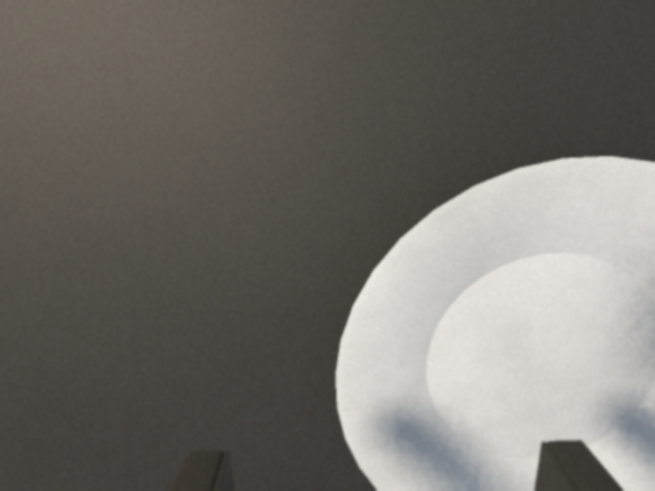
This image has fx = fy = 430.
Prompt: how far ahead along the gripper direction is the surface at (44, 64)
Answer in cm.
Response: Roughly 8.2cm.

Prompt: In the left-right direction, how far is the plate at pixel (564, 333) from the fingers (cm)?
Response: Looks like 7.8cm to the right.

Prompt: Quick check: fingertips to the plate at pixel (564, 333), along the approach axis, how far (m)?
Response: Around 0.073m forward.

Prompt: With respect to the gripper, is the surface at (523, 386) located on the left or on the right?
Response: It's right for the surface at (523, 386).

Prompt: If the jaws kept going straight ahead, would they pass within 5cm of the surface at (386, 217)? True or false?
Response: true

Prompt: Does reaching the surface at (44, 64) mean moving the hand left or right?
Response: From what I can see, left.

